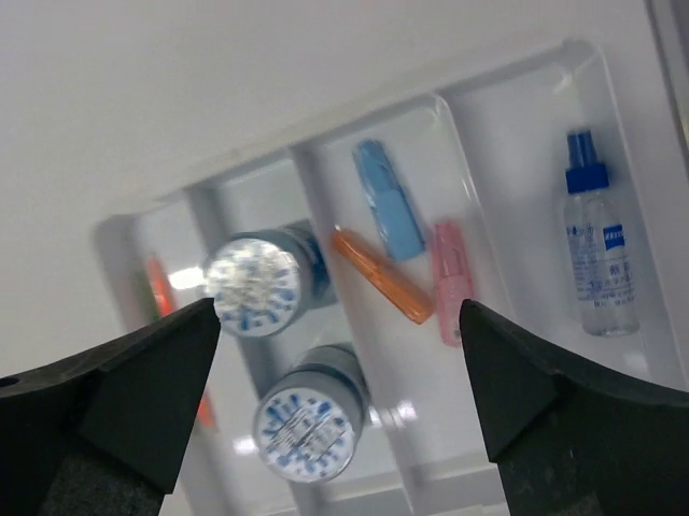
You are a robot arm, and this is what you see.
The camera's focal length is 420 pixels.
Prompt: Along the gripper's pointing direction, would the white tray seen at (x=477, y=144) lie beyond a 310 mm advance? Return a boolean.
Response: False

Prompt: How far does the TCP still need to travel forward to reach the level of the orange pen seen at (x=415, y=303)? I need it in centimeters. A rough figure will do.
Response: 8

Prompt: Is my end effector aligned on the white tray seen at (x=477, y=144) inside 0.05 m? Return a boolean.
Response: False

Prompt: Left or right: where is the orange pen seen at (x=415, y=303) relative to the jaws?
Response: right

